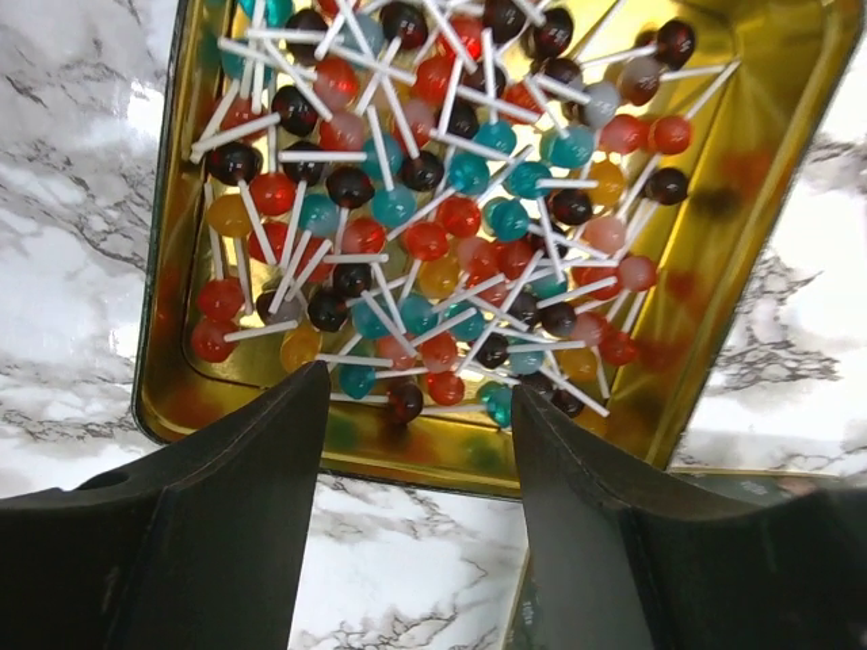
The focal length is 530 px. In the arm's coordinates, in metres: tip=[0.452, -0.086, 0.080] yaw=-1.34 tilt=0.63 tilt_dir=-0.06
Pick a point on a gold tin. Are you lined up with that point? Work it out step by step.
Gold tin: at (793, 46)
Going straight down, the gripper lands at: (394, 350)
Error right in the image ≈ 0.120 m
Error up in the image ≈ 0.098 m
Image right, in the arm's axes = (cos(yaw), sin(yaw)) = (cos(-1.34), sin(-1.34)) = (0.229, -0.973)
Image up, in the arm's axes = (-sin(yaw), cos(yaw)) = (0.973, 0.229)
Move = error right × image right + error up × image up = 0.120 × (0.229, -0.973) + 0.098 × (0.973, 0.229) = (0.123, -0.094) m
New position = tip + move = (0.452, -0.086) + (0.123, -0.094) = (0.575, -0.180) m
Length of the move = √(0.123² + (-0.094)²) = 0.155 m
Lined up (within 0.02 m)? 0.155 ≥ 0.02, so no
